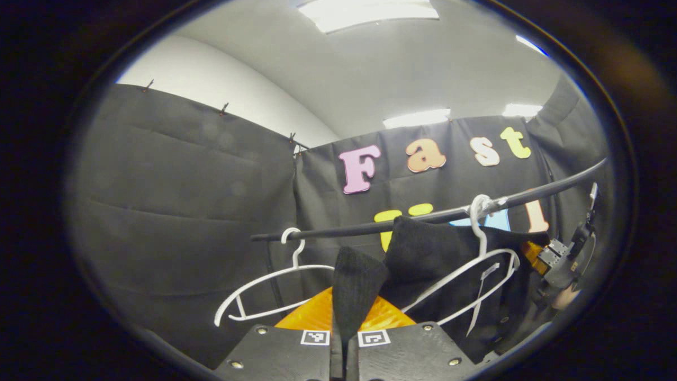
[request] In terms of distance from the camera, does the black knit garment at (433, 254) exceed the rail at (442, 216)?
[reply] No.
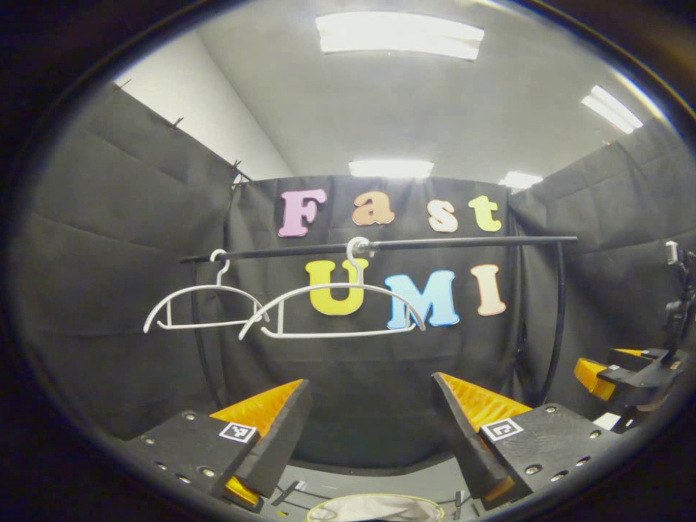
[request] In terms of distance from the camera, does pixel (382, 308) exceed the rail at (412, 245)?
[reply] Yes.
